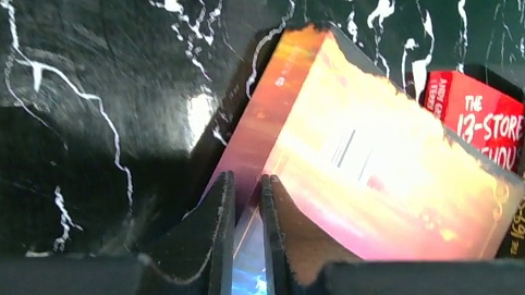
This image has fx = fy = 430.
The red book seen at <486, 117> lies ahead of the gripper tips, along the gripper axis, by 10.0 cm.
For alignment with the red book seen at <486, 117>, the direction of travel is right.
